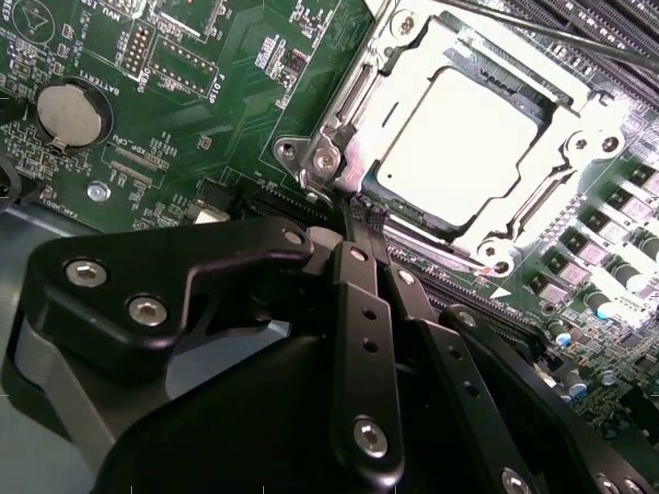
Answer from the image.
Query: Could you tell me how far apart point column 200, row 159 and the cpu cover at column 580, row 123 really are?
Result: 5.0 inches
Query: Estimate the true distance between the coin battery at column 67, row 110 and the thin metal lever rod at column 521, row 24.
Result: 5.6 inches
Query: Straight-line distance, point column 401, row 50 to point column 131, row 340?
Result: 4.3 inches
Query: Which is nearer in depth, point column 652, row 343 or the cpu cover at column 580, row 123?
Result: The cpu cover at column 580, row 123
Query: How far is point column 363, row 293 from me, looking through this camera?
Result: 4.0 inches
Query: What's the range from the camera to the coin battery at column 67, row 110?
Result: 5.3 inches
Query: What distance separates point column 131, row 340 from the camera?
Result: 2.6 inches
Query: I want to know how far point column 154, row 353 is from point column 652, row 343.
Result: 8.3 inches
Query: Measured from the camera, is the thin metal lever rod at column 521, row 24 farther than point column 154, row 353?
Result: Yes
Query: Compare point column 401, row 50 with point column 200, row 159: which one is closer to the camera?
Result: Point column 401, row 50
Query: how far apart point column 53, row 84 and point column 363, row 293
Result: 4.5 inches
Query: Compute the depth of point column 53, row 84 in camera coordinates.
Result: 5.1 inches
